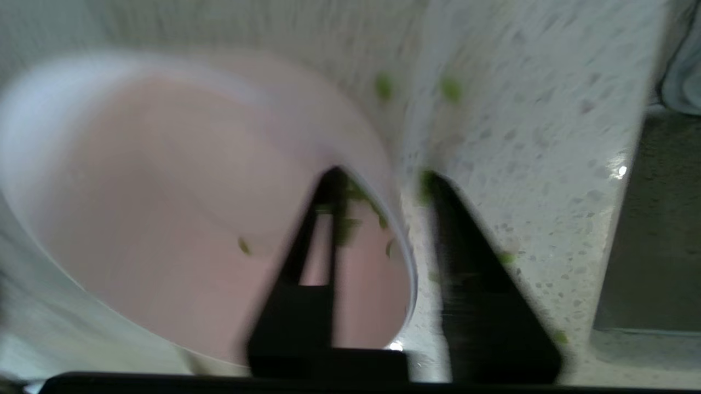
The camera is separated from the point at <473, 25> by 10.9 cm.
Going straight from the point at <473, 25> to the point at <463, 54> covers 0.9 cm.
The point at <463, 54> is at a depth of 11.4 cm.
